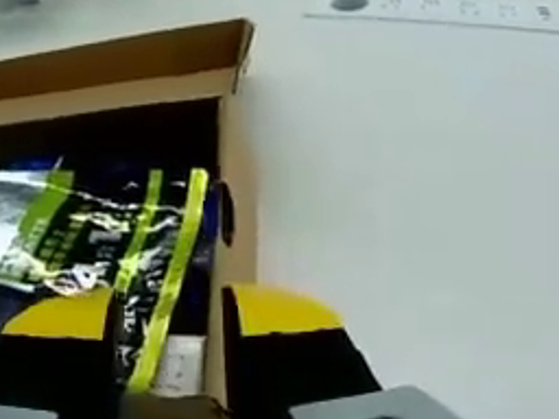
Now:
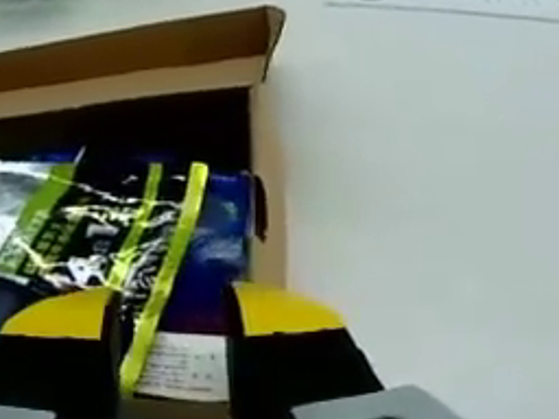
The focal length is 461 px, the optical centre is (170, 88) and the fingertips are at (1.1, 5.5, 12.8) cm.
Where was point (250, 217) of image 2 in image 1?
[217, 222]
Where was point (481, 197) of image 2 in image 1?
[455, 203]
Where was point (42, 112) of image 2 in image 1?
[24, 122]
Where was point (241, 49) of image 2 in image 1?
[214, 60]
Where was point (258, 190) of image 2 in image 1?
[225, 197]
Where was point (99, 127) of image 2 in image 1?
[78, 137]
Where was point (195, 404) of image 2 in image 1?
[173, 403]
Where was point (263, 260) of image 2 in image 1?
[228, 265]
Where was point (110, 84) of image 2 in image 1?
[90, 94]
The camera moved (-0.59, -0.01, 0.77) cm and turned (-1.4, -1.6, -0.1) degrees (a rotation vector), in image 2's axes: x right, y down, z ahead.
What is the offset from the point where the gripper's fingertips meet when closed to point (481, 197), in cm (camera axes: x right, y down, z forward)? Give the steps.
In image 1: (455, 203)
Lens distortion: too large to triangulate
Estimated depth: about 22.0 cm
Right of the camera: about 18.2 cm
Down from the camera: about 6.4 cm
Offset = (right, down, depth) - fingertips = (18.2, 6.4, 22.0) - (1.1, 5.5, 12.8) = (17.1, 0.9, 9.2) cm
Between the fingers? no
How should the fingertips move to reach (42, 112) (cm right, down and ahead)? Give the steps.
In image 1: (24, 122)
Lens distortion: small
Corrected for the turn = (24, 122) rotated by (1.4, 1.6, 0.1) degrees = (38, 110)
Parallax in x = 38 - 42 = -4 px, too small to triangulate
Estimated depth: about 26.1 cm
Right of the camera: about -7.4 cm
Down from the camera: about 1.4 cm
Offset = (right, down, depth) - fingertips = (-7.4, 1.4, 26.1) - (1.1, 5.5, 12.8) = (-8.5, -4.1, 13.3) cm
Between the fingers? no
